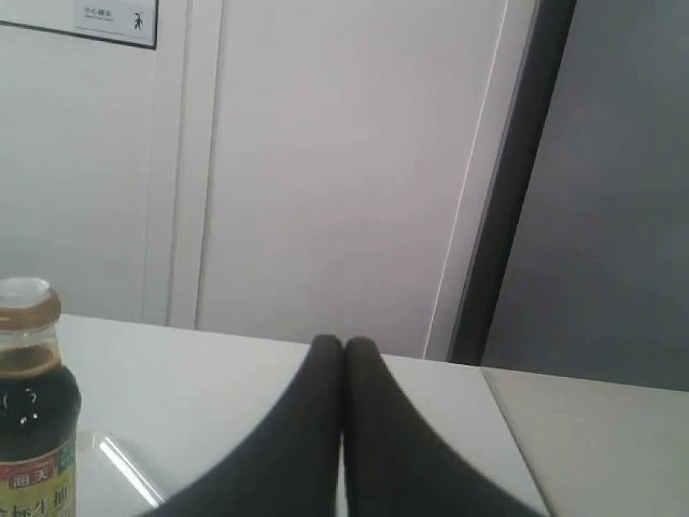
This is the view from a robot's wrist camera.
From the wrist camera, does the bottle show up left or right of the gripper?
left
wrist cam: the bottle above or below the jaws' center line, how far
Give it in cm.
down by 13.5 cm
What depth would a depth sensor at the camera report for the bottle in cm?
33.3 cm
